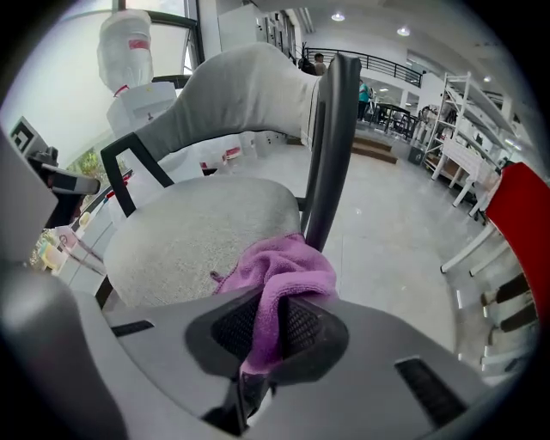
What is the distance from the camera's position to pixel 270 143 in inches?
58.54

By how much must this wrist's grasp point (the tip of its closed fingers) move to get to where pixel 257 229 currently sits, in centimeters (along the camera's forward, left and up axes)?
(8.7, 1.6, 4.3)

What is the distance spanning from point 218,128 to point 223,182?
194 millimetres

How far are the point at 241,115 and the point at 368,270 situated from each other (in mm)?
841

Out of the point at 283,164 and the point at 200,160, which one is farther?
the point at 283,164

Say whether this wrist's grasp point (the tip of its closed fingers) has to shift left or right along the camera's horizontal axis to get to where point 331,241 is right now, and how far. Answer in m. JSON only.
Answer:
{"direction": "right", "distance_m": 0.338}

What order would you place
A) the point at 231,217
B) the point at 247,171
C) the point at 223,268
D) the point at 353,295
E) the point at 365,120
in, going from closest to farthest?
the point at 223,268 → the point at 231,217 → the point at 353,295 → the point at 247,171 → the point at 365,120

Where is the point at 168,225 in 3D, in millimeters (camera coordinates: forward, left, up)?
(206, 197, -6)

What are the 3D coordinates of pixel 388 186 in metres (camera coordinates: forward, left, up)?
(1.055, -1.189, 0.369)

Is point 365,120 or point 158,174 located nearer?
point 158,174

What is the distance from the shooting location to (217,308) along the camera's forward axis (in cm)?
6.7

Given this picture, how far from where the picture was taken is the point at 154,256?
163 mm

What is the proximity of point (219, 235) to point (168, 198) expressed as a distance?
0.225 metres

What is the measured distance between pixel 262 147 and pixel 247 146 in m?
0.227

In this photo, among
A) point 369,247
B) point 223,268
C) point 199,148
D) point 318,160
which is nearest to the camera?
point 223,268

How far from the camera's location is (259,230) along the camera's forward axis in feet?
0.628

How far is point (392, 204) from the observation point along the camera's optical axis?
0.881 meters

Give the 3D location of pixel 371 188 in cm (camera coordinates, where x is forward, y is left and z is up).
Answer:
(103.0, -93.2, 32.0)

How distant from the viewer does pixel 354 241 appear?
0.678 metres

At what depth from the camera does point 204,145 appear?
2.926 feet

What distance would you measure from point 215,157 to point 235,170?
30.7 cm

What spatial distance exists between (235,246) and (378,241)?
86.0cm

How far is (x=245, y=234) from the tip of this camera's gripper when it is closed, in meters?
0.094

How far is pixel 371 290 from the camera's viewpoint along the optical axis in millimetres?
494

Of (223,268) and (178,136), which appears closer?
(223,268)

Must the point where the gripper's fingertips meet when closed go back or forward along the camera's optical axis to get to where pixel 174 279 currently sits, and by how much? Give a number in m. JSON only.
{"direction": "forward", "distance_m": 0.035}

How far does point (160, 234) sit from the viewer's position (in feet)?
0.633
